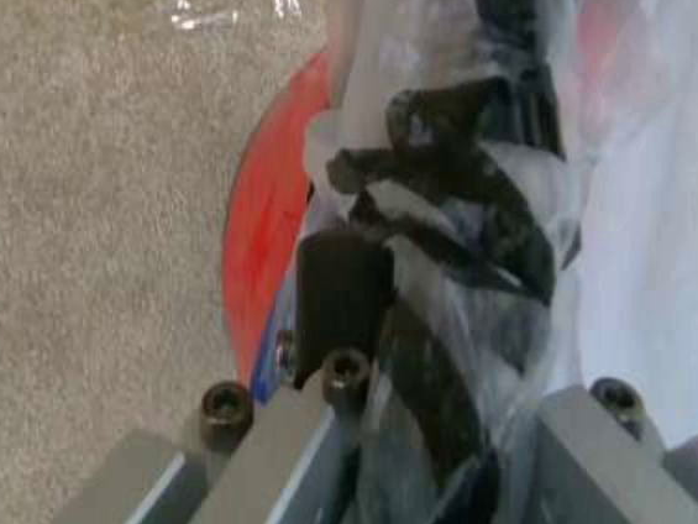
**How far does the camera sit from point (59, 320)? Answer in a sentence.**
I'd estimate 36.5 cm.

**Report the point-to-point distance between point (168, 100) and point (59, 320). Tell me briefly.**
Around 12.9 cm.

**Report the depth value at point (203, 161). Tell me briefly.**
40.7 cm, roughly.

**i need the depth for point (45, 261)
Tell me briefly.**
36.4 cm or so.

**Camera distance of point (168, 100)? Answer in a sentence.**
That's 40.2 cm.

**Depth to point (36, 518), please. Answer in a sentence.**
The camera is 35.7 cm from point (36, 518).

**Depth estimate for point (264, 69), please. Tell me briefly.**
Approximately 42.9 cm.

